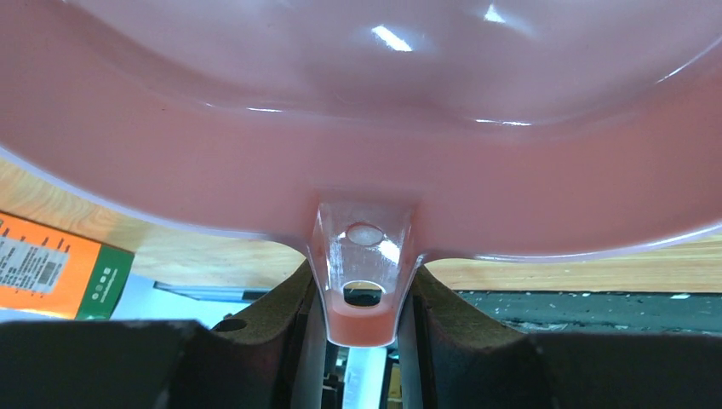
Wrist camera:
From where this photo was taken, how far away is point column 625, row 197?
Somewhere near 2.9 inches.

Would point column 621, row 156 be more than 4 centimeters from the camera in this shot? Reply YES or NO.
YES

